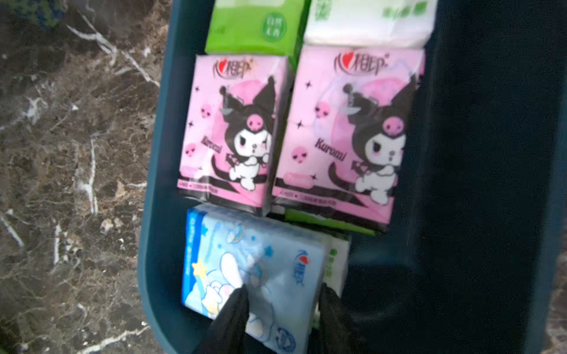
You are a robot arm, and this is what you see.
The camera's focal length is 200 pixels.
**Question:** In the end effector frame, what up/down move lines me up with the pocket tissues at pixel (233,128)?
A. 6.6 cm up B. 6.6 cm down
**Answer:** A

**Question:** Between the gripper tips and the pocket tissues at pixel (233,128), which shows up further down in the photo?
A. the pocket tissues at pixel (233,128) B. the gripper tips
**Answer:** B

